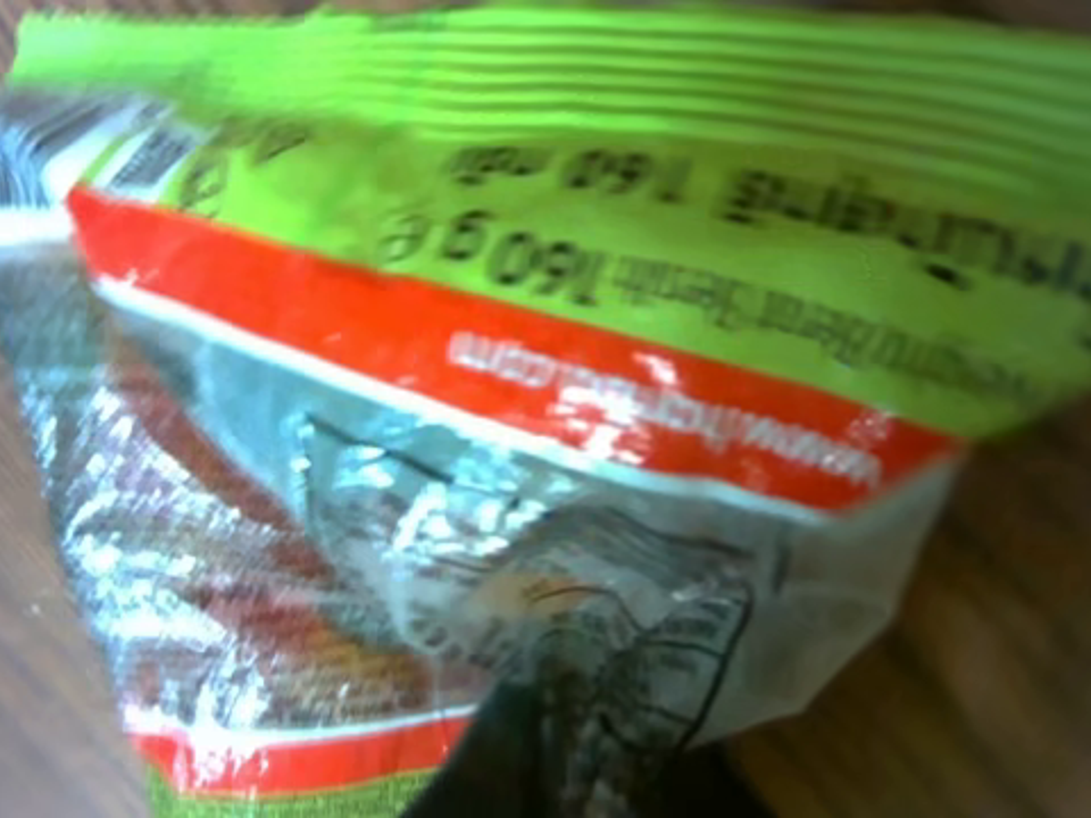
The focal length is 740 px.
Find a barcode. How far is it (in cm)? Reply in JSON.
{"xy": [169, 144], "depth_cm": 9.8}
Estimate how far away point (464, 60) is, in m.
0.087
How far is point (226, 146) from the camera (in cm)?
9.5
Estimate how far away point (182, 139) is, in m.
0.098
